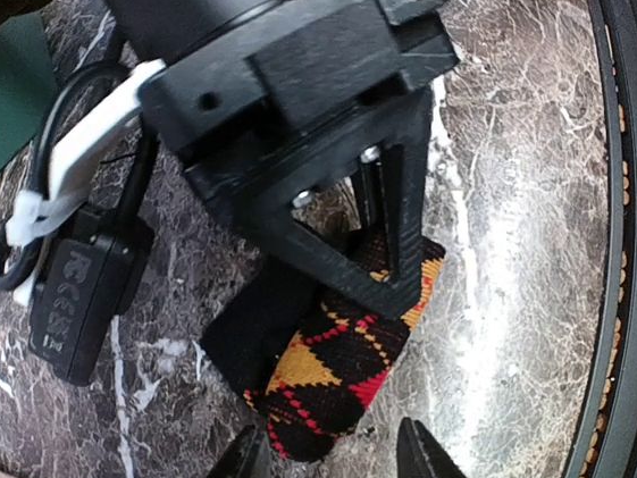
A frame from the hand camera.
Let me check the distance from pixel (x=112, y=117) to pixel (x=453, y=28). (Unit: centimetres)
19.0 centimetres
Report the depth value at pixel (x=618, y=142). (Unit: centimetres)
16.4 centimetres
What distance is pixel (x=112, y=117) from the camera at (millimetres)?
73 millimetres
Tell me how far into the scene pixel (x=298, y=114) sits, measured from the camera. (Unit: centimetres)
6.4 centimetres
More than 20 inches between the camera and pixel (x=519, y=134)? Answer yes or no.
No
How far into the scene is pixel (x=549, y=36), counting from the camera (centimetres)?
18.1 centimetres
